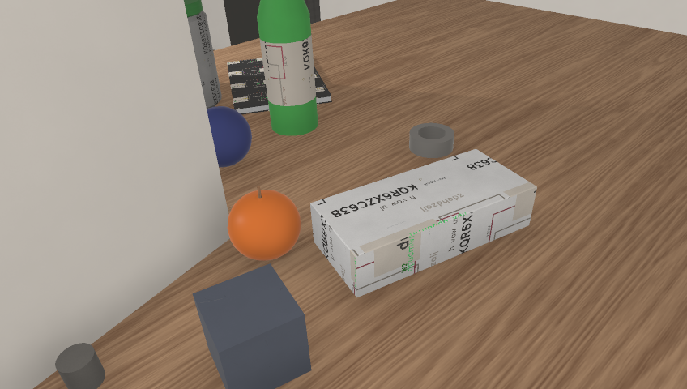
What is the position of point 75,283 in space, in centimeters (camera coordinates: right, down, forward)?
(-18.0, 6.0, 33.4)

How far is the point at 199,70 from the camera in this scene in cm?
65.5

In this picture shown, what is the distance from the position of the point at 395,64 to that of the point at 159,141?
0.535 metres

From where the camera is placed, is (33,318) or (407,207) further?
(407,207)

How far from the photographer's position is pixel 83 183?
31.7 centimetres

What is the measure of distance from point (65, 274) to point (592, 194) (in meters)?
0.460

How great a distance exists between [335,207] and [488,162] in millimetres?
156

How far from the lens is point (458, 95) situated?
70.0 cm

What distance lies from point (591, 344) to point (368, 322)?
15.4 cm

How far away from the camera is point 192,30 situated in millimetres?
626

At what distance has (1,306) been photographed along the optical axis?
11.66 inches

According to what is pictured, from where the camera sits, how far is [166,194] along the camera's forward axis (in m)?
0.377

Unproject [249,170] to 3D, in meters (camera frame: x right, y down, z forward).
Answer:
(-0.104, -0.027, 0.552)

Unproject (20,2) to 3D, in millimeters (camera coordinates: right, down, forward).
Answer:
(-168, -100, 259)

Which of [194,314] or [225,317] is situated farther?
[194,314]

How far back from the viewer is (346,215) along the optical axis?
40.2 cm

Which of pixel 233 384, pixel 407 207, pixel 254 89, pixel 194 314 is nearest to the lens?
pixel 233 384

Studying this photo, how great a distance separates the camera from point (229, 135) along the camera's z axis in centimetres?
52.0

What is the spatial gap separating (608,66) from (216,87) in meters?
0.591

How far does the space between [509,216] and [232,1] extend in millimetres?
2427

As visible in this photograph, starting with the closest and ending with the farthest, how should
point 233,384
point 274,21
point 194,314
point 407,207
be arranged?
point 233,384 → point 194,314 → point 407,207 → point 274,21

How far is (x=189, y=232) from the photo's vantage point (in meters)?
0.408

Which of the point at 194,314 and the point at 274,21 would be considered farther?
the point at 274,21
